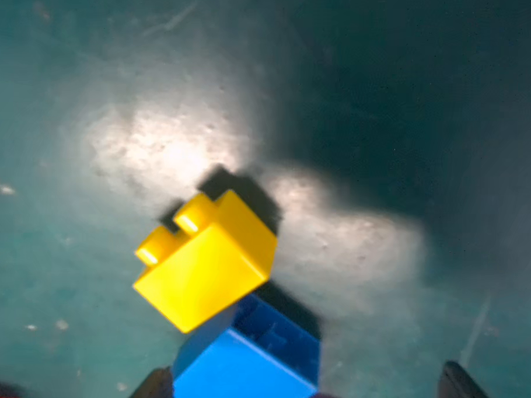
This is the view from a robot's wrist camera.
- width of the yellow brick at (206,262)? No need to be exact. Tell me briefly.
- roughly 23mm
- What's the span of the yellow brick at (206,262) along its longest direction? No need to be exact. Tell me briefly.
- Around 36mm long.
- What distance separates the yellow brick at (206,262) from the camera? No need to be exact. Tell me briefly.
- 98mm.
- Using depth, how far is the yellow brick at (206,262) from the blue brick at (245,364)? No need to be exact. Tell me briefly.
- approx 32mm
